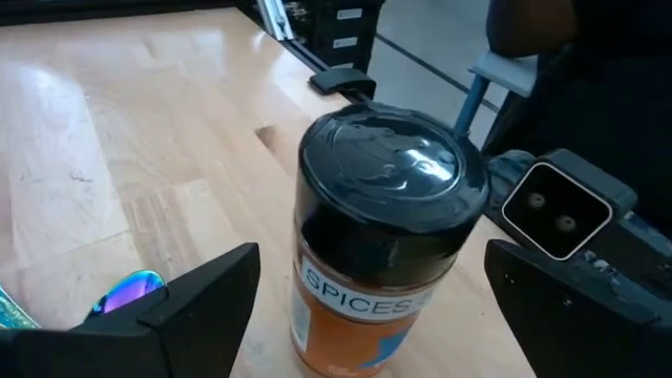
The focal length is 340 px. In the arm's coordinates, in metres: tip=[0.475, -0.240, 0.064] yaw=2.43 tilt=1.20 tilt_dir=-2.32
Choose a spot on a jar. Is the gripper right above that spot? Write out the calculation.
Jar: pixel (383, 247)
Spot straight below the gripper: (370, 251)
Gap right in the picture ~ -0.004 m
Gap up in the picture ~ -0.025 m
Picture right, in the arm's axes = (cos(yaw), sin(yaw)) = (cos(2.43), sin(2.43)) = (-0.757, 0.653)
Picture up, in the arm's axes = (-sin(yaw), cos(yaw)) = (-0.653, -0.757)
Move = gap right * picture right + gap up * picture up = -0.004 * (-0.757, 0.653) + (-0.025) * (-0.653, -0.757) = (0.019, 0.016) m
New position = tip + move = (0.475, -0.240) + (0.019, 0.016) = (0.494, -0.224) m
Distance to move = sqrt(0.019**2 + 0.016**2) = 0.025 m
Lined up (within 0.02 m)? 0.025 >= 0.02, so no
